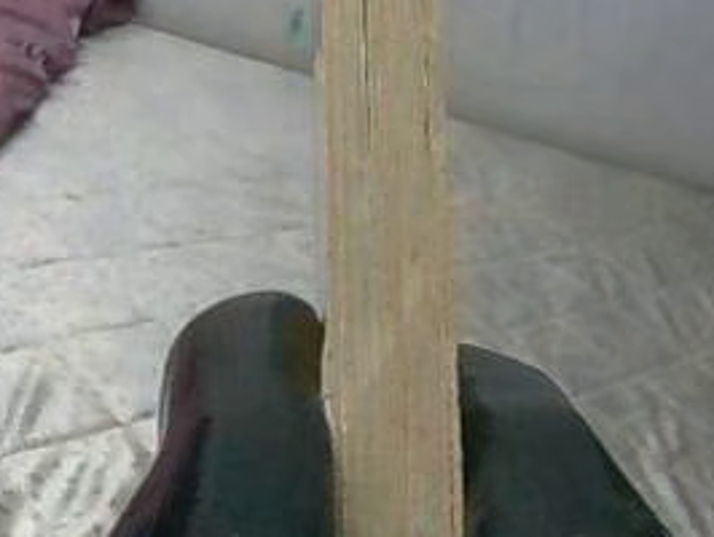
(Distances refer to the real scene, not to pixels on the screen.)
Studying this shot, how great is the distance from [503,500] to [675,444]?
0.87m

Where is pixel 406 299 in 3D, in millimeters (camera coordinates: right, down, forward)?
(3, 2, 72)

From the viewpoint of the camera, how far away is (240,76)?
4.325 feet

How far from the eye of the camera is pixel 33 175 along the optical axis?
94.9 cm

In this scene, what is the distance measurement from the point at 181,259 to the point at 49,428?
0.26 m

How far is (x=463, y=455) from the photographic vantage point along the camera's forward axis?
0.244ft

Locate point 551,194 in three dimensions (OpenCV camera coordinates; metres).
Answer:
(0.222, -0.085, 1.289)

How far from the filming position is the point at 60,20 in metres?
1.18

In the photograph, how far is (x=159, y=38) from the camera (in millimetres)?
1348

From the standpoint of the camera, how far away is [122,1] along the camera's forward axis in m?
1.34

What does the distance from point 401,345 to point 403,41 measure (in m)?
0.02

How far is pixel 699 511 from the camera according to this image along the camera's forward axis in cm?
82.3

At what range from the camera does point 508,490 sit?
69 millimetres

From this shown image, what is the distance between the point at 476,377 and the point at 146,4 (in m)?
1.37

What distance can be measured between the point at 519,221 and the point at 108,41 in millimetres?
524

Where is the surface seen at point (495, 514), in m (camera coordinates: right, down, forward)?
(0.008, 0.015, 0.068)

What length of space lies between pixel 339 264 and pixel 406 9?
0.02m

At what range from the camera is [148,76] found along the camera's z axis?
1.23m

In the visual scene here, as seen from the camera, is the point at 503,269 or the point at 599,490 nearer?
the point at 599,490
